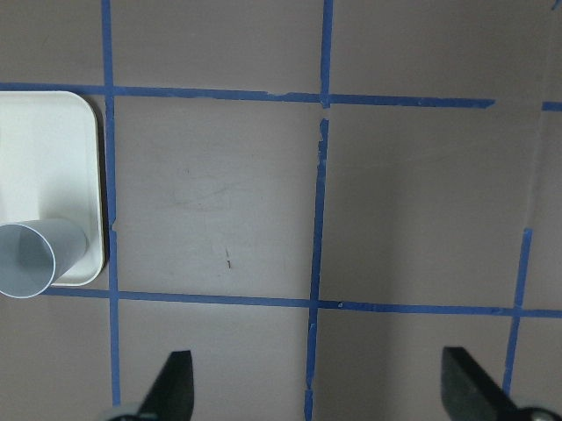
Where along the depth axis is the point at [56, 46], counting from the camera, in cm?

It's roughly 44.4 cm from the lens.

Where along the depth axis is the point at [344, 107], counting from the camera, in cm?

About 44.7 cm from the camera.

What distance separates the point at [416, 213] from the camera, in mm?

Somewhere near 465 mm.

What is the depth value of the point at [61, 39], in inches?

The camera is 17.4 in from the point at [61, 39].

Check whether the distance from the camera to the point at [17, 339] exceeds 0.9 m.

Nope

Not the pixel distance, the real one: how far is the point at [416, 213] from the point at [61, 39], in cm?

I'd say 44.0 cm.

